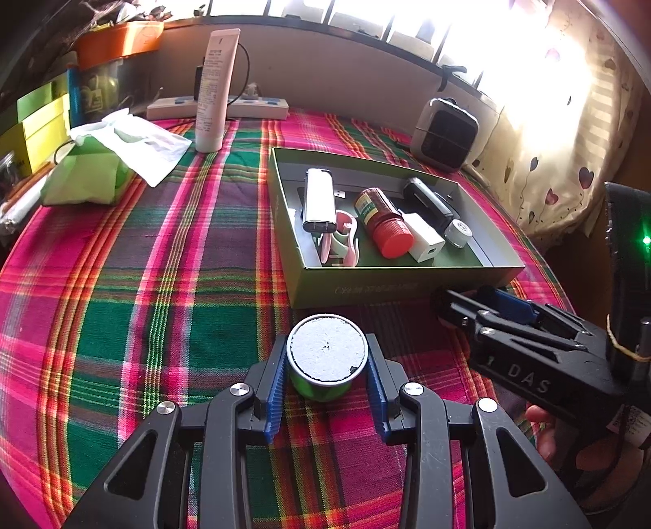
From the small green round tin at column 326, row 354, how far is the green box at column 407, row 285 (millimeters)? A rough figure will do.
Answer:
Roughly 79 mm.
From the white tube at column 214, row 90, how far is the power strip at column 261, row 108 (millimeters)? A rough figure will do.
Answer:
Roughly 185 mm.
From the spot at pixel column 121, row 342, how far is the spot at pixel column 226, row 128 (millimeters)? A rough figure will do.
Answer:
Roughly 321 mm.
